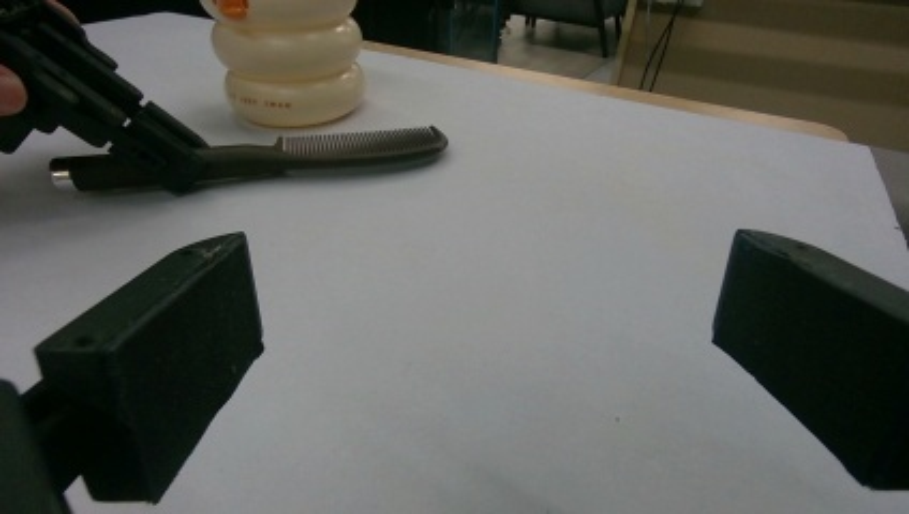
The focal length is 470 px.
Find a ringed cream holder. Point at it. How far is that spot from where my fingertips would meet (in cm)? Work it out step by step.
Where the fingertips would meet: at (490, 283), depth: about 11.2 cm
Ringed cream holder: at (286, 41), depth: about 29.7 cm
Ahead = object depth - fingertip depth = 29.7 - 11.2 = 18.5 cm
Right of the fingertips: about -11.6 cm
Down from the fingertips: about -14.4 cm
Total distance = sqrt(ahead^2 + right^2 + down^2) = sqrt(18.5^2 + (-11.6)^2 + (-14.4)^2) = 26.2 cm
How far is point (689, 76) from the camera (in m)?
1.342
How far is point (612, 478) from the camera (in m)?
0.138
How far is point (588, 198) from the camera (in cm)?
26.8
